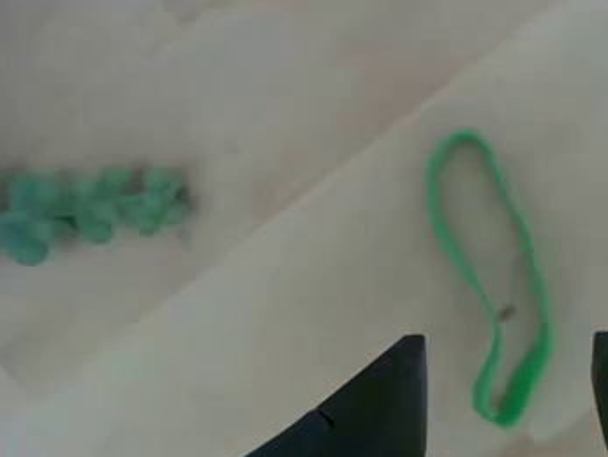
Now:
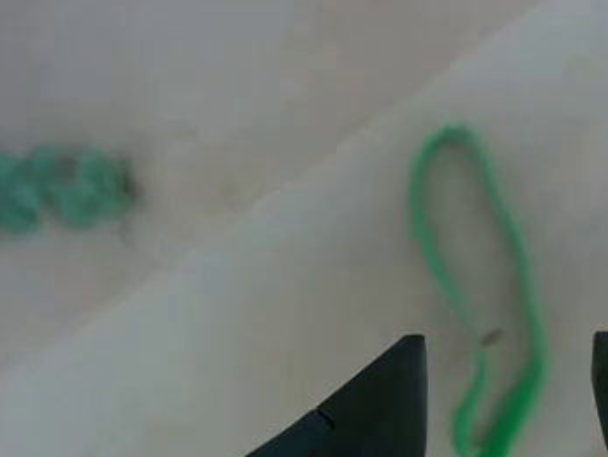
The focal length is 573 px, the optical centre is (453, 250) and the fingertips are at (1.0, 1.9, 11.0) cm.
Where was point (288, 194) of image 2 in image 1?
[320, 196]
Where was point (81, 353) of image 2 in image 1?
[152, 341]
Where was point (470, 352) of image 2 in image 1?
[487, 327]
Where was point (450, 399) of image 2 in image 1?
[470, 369]
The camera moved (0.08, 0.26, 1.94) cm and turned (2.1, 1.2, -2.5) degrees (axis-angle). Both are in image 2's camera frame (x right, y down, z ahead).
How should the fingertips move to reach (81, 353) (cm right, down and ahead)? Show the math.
Same point in image 1: (152, 341)
Lens distortion: small
Corrected for the turn = (152, 341) rotated by (-2.1, -1.2, 2.5) degrees = (130, 350)
Parallax in x = 130 - 81 = 49 px
Pixels from centre = 130 - 453 = -323 px
Depth = (focal length * move right - pixels from centre * move ahead) / parallax = (573 * 0.08 - (-323) * 1.94) / 49 = (45.84 - (-626.62)) / 49 = 672.46 / 49 = 13.7 cm
Right of the camera = (x - centre x) * depth / focal length = (81 - 453) * 13.7 / 573 = -8.9 cm
Down from the camera = (y - centre y) * depth / focal length = (353 - 250) * 13.7 / 573 = 2.5 cm
Offset = (right, down, depth) - fingertips = (-8.9, 2.5, 13.7) - (1.0, 1.9, 11.0) = (-9.9, 0.6, 2.7) cm
Between the fingers? no
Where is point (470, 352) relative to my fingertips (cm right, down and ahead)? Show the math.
Same point in image 1: (487, 327)
Lens distortion: small
Corrected for the turn = (487, 327) rotated by (-2.1, -1.2, 2.5) degrees = (471, 350)
Parallax in y = 350 - 352 = -2 px, too small to triangulate
Depth by eye ≈ 13.9 cm
Right of the camera = (x - centre x) * depth / focal length = (470 - 453) * 13.9 / 573 = 0.4 cm
Down from the camera = (y - centre y) * depth / focal length = (352 - 250) * 13.9 / 573 = 2.5 cm
Offset = (right, down, depth) - fingertips = (0.4, 2.5, 13.9) - (1.0, 1.9, 11.0) = (-0.6, 0.6, 2.9) cm
Between the fingers? no
